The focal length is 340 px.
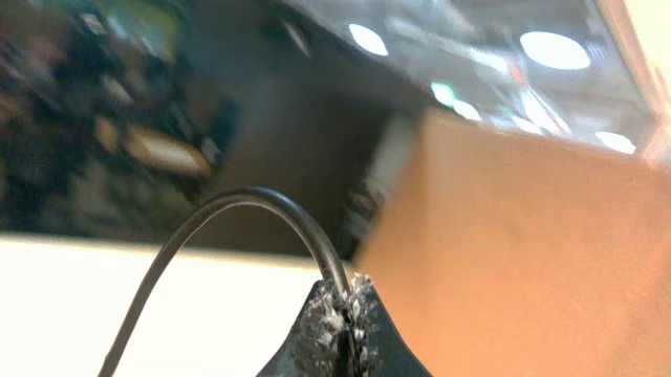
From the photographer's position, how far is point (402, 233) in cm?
64.0

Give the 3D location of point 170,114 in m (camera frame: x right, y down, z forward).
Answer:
(-0.976, -0.437, 2.043)

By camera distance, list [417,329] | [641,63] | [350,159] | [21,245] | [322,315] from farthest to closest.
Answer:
[641,63]
[350,159]
[417,329]
[21,245]
[322,315]

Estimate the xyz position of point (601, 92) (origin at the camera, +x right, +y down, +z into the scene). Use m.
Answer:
(1.344, -0.472, 1.683)

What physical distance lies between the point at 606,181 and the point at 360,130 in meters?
0.498

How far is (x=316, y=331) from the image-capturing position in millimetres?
66

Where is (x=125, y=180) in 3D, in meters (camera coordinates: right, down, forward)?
(-1.219, -0.037, 1.992)

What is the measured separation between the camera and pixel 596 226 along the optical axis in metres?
0.417

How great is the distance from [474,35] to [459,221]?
2.243 m

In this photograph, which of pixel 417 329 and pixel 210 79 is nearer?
pixel 417 329

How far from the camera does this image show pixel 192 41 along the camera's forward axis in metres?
1.950

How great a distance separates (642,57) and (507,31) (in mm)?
1065

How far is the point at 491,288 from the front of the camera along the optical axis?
49.7 centimetres

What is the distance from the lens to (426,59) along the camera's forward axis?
7.720 ft

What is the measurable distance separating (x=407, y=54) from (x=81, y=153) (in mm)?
2096

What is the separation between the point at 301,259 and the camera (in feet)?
2.397

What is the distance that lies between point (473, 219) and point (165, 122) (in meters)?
1.990

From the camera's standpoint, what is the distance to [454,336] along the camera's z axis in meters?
0.525

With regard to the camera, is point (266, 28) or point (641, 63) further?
point (266, 28)

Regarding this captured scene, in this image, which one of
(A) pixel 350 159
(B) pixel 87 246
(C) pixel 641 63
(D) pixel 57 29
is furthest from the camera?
(D) pixel 57 29

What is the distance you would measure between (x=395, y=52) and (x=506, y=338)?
218.7 cm

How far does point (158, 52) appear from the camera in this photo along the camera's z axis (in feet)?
6.415

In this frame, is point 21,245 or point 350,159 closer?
point 21,245
